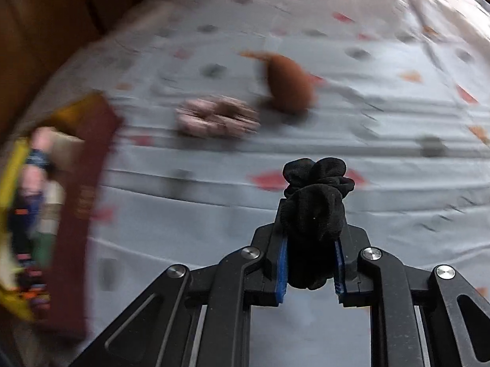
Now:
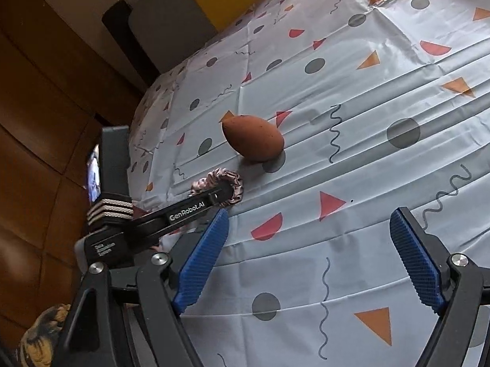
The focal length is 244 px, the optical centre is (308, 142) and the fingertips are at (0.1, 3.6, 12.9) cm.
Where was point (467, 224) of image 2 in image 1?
[466, 238]
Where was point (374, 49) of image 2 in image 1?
[418, 69]
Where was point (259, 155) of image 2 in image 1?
[288, 104]
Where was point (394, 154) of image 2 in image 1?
[419, 160]
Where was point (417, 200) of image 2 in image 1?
[430, 204]
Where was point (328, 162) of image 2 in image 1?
[358, 141]
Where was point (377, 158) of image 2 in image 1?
[404, 157]
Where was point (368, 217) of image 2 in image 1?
[389, 203]
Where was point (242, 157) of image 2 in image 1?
[270, 98]
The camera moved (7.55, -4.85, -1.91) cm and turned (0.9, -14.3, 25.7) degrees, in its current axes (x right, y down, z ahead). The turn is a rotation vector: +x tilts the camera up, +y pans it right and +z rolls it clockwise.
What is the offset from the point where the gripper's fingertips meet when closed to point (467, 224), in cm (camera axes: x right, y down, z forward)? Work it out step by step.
In image 1: (466, 238)
Lens distortion: too large to triangulate
Estimated depth: about 13.7 cm
Right of the camera: about 11.1 cm
Down from the camera: about 5.7 cm
Offset = (right, down, depth) - fingertips = (11.1, 5.7, 13.7) - (0.1, 3.6, 12.9) = (11.0, 2.1, 0.8) cm
Between the fingers? no
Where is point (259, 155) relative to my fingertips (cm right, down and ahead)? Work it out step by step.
In image 1: (288, 104)
Lens distortion: small
Corrected for the turn = (288, 104) rotated by (-0.9, 14.3, -25.7) degrees = (333, 107)
Parallax in x = 333 - 259 = 74 px
Pixels from centre = 333 - 308 = 25 px
Depth = (focal length * move right - pixels from centre * move ahead) / parallax = (244 * 7.55 - 25 * (-1.91)) / 74 = (1842.2 - (-47.75)) / 74 = 1889.95 / 74 = 25.5 cm
Right of the camera = (x - centre x) * depth / focal length = (259 - 308) * 25.5 / 244 = -5.1 cm
Down from the camera = (y - centre y) * depth / focal length = (155 - 142) * 25.5 / 244 = 1.4 cm
Offset = (right, down, depth) - fingertips = (-5.1, 1.4, 25.5) - (0.1, 3.6, 12.9) = (-5.2, -2.2, 12.6) cm
Between the fingers? no
